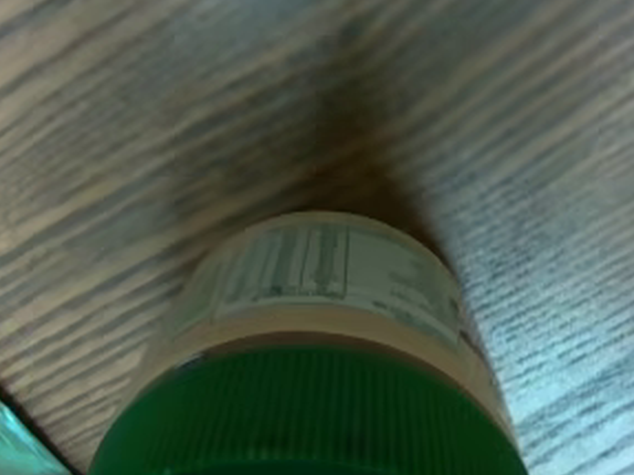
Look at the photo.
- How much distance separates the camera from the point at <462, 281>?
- Estimated at 15.6 cm.
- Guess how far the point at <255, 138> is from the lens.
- 14.8 cm, roughly.
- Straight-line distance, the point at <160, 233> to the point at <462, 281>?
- About 6.7 cm apart.
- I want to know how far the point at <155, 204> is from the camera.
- 15.4 cm.
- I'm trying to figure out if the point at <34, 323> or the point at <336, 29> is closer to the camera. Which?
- I'd say the point at <336, 29>.
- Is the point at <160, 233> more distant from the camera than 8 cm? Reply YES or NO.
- YES
